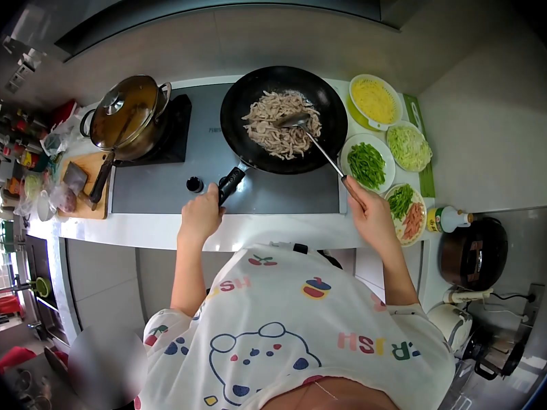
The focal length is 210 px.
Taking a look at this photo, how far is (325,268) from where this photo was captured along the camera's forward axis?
34.9 centimetres

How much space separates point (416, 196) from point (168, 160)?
32.41 inches

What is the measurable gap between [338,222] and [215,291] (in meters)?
0.45

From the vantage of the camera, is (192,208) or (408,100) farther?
(408,100)

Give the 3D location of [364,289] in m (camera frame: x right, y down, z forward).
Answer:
(0.144, 0.135, 0.293)

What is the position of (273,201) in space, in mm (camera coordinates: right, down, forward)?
(0, -10, 599)

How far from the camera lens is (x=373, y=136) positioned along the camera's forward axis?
61.3 cm

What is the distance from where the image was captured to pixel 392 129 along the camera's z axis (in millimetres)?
623

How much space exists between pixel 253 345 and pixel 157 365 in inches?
4.72

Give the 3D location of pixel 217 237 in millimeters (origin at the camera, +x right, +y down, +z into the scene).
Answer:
(-167, 95, 607)

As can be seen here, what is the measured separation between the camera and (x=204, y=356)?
183mm

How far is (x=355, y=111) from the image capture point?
0.61m

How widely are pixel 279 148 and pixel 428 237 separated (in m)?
0.63

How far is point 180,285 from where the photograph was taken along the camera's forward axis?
0.34 metres

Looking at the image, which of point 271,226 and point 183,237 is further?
point 271,226

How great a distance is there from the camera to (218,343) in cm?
20.2

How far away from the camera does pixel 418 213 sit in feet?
1.94

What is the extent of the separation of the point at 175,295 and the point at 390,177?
0.68 m

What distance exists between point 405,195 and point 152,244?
877mm

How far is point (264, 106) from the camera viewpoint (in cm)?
54.5
